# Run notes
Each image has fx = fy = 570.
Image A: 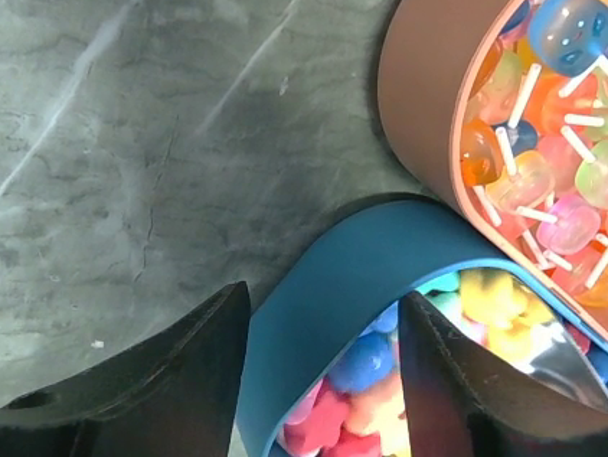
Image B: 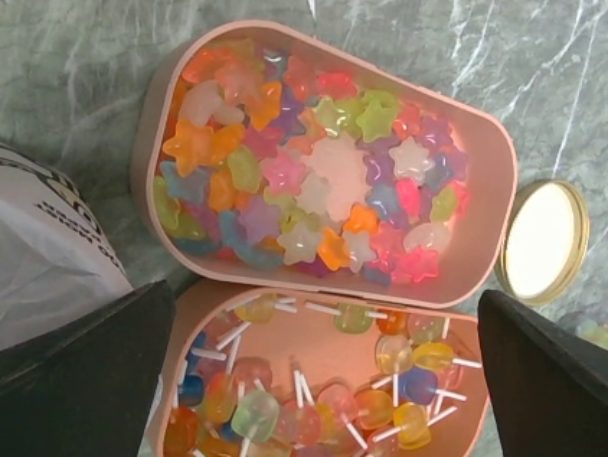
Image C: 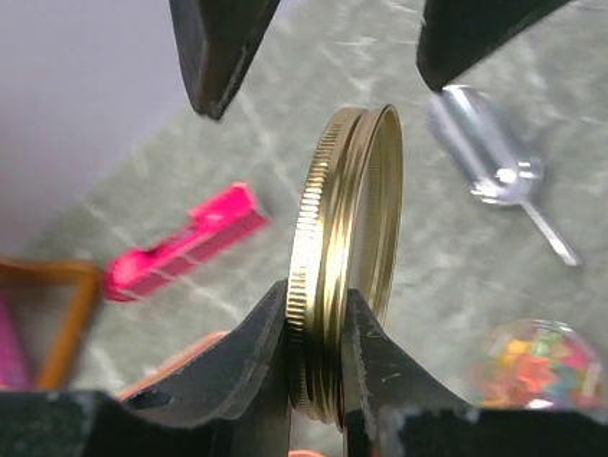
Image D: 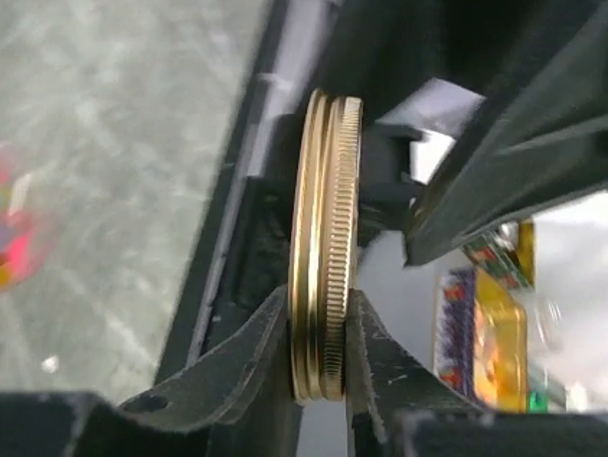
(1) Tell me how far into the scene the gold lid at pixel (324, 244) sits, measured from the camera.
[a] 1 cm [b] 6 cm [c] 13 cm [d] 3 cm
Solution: [c]
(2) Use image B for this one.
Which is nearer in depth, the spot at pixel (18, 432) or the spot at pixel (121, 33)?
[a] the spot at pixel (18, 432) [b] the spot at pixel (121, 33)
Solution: [a]
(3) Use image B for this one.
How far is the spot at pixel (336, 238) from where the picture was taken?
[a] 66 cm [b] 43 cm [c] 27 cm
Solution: [c]
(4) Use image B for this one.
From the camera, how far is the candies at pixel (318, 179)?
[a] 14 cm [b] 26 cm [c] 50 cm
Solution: [b]
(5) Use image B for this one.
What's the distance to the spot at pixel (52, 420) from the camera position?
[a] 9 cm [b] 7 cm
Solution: [a]
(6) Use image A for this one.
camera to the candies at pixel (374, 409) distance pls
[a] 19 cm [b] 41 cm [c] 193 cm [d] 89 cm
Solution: [a]
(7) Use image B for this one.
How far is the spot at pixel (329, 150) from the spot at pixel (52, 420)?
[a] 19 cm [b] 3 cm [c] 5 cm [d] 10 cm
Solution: [a]
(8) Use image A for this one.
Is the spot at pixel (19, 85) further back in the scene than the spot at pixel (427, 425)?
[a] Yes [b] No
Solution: [a]
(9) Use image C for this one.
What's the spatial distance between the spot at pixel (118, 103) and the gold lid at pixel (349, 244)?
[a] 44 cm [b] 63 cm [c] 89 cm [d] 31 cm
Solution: [b]
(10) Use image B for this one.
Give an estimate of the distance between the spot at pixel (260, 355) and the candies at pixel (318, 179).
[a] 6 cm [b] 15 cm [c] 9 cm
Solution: [c]
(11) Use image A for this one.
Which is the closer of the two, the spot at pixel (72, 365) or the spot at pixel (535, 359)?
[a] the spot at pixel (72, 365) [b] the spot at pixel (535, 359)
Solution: [a]
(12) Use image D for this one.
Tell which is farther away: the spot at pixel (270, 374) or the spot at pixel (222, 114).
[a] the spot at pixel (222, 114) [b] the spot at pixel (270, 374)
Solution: [a]
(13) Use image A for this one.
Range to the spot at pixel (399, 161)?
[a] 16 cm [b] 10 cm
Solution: [a]
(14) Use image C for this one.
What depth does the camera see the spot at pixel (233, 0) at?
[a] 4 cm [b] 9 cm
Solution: [b]
